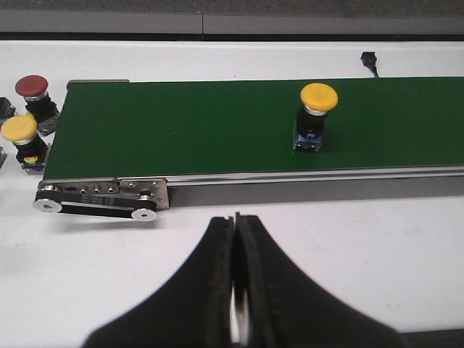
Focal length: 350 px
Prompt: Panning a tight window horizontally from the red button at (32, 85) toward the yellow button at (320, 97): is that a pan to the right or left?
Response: Right

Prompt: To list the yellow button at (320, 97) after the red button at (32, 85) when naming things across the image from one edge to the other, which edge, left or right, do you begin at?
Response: Left

